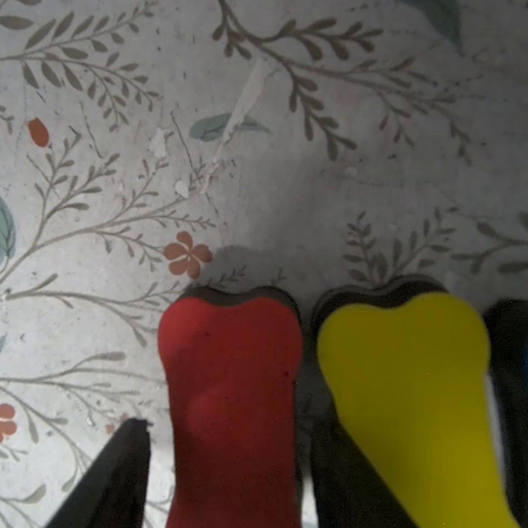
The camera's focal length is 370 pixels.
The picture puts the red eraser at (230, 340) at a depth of 3.8 inches.
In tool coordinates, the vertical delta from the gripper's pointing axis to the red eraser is 0.8 inches up.
